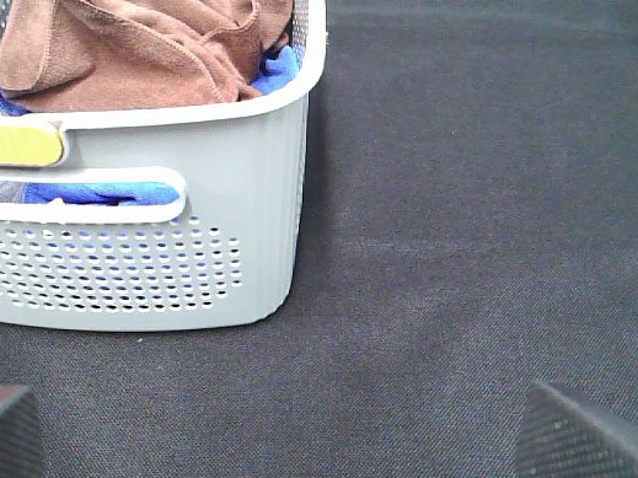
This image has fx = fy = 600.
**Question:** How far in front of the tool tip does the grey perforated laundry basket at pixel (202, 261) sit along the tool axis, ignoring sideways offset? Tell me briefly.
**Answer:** Something like 23.8cm.

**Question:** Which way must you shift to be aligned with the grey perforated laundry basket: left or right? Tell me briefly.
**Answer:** Left, that's it.

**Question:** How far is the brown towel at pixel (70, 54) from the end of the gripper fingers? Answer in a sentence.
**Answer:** The fingertips are 42.5cm from the brown towel.

